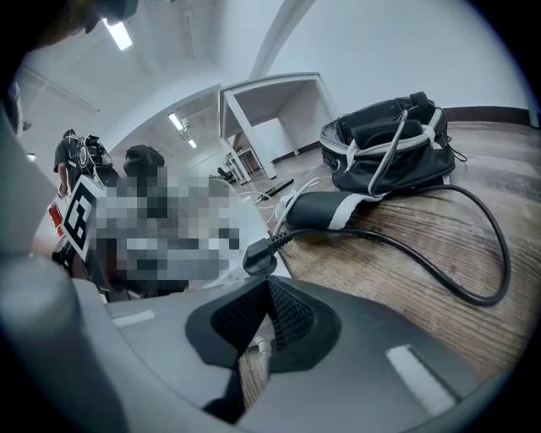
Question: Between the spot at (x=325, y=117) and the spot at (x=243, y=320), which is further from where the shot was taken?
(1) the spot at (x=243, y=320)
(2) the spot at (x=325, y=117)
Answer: (2)

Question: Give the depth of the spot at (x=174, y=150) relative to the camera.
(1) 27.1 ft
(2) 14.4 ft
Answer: (2)

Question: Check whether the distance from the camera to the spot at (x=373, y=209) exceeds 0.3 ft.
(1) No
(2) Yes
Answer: (2)

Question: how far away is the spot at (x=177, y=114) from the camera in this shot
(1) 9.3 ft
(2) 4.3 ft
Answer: (1)

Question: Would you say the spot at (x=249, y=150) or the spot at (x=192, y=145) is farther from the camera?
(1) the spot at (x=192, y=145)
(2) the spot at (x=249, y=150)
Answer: (1)

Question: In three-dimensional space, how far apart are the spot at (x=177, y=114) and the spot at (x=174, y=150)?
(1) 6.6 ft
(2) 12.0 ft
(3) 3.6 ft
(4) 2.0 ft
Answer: (1)

